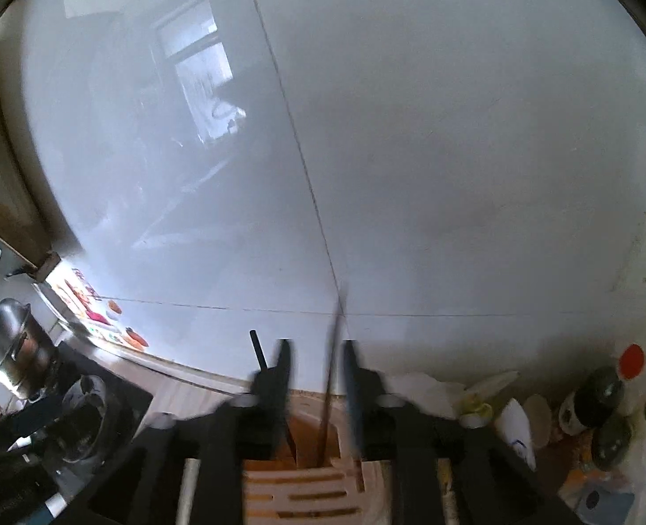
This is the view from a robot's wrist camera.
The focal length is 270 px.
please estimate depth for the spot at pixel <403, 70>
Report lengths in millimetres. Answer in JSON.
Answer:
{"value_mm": 124}
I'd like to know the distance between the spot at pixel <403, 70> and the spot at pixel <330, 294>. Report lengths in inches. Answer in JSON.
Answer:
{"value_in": 7.5}
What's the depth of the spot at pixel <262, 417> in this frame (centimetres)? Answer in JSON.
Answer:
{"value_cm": 7.1}
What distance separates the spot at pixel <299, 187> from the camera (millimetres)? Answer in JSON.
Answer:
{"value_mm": 188}
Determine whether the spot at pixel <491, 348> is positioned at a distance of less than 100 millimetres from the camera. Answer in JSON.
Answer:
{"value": false}
